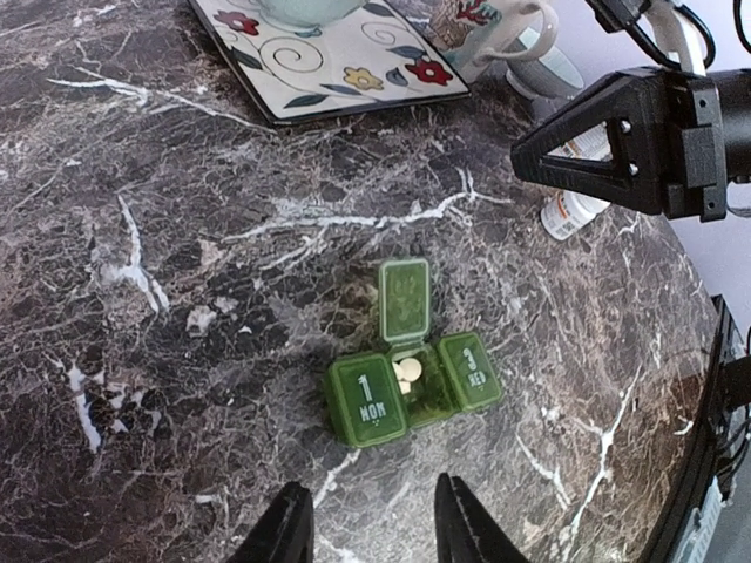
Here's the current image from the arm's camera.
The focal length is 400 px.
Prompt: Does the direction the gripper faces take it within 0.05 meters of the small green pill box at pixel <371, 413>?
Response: yep

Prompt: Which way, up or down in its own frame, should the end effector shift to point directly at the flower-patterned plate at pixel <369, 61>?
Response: up

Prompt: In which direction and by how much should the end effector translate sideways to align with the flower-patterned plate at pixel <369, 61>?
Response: left 0.001 meters

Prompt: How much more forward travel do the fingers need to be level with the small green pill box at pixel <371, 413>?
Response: 0.068 meters

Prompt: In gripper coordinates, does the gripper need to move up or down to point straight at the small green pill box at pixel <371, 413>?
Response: down

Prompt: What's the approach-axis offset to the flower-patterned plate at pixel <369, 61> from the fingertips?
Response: 0.291 meters

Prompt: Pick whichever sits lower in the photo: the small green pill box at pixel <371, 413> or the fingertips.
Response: the fingertips

